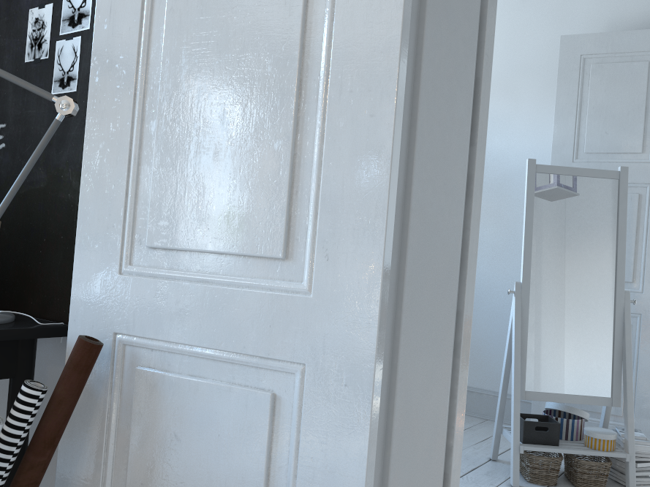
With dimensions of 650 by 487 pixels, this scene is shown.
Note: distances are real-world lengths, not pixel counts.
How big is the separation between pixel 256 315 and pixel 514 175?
330 cm

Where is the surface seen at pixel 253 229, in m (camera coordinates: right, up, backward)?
(-0.12, 0.02, -1.12)

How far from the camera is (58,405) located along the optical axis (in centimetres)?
119

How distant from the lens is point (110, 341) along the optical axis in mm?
1257

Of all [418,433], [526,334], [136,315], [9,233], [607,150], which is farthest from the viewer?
[607,150]

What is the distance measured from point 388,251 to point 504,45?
11.7ft

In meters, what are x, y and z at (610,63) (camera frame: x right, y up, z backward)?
(1.62, 1.02, -3.64)

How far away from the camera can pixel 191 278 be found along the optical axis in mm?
1181

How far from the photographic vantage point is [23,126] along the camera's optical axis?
1.68 metres

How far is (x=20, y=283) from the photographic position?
1.64 meters

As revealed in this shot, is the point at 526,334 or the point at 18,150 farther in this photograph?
the point at 526,334

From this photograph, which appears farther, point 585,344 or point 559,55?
point 559,55

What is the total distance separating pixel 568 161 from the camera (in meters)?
3.72

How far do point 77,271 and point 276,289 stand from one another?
0.46 meters

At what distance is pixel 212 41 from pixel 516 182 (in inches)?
127

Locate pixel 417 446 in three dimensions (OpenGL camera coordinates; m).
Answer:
(0.16, -0.36, -1.14)

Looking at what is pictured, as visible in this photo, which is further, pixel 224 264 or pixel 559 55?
pixel 559 55

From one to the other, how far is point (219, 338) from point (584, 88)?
3.24m

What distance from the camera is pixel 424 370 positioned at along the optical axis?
3.78ft

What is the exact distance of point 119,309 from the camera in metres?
1.25

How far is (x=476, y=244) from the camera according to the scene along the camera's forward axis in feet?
4.28

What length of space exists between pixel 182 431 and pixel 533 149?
338 cm

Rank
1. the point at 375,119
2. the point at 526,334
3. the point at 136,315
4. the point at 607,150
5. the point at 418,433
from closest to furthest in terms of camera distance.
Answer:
the point at 375,119
the point at 418,433
the point at 136,315
the point at 526,334
the point at 607,150
